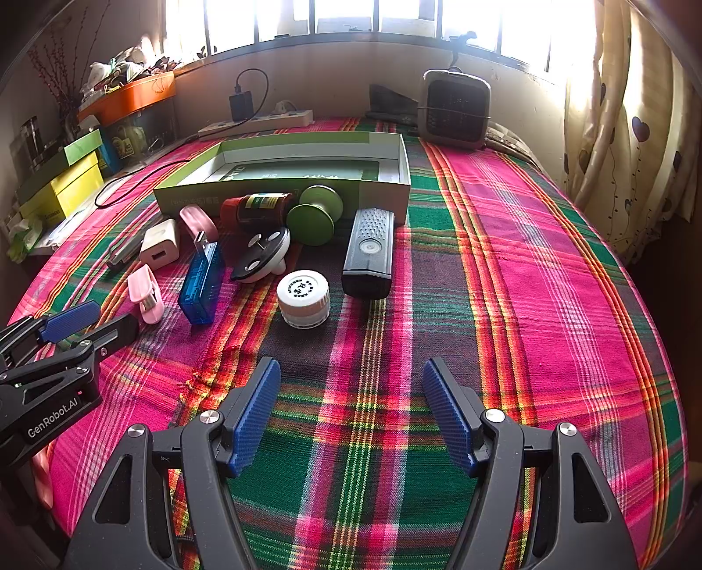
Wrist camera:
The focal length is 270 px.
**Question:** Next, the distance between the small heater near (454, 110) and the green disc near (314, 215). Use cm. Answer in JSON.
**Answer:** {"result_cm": 34}

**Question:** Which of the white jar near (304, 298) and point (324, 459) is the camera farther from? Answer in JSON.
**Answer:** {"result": "white jar near (304, 298)"}

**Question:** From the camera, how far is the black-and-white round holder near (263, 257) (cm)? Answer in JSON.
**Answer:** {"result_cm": 15}

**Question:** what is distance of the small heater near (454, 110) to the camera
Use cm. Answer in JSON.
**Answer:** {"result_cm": 32}

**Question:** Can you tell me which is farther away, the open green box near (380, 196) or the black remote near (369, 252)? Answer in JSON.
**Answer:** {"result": "open green box"}

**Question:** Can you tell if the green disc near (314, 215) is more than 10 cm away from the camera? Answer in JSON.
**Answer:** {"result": true}

